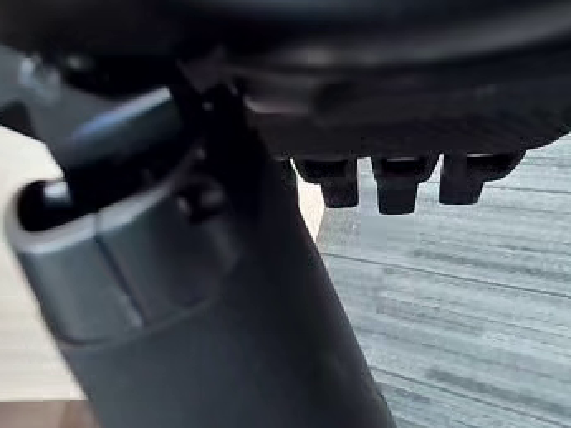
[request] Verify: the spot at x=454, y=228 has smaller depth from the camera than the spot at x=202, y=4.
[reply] Nope.
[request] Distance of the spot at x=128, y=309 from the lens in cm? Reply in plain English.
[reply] The range from the camera to the spot at x=128, y=309 is 5.1 cm.
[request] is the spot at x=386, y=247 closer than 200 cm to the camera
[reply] Yep.
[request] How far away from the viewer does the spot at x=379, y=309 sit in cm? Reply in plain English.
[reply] From where the picture was taken, the spot at x=379, y=309 is about 66.9 cm away.
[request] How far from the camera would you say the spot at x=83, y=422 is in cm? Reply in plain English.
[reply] Looking through the camera, the spot at x=83, y=422 is about 81.1 cm away.
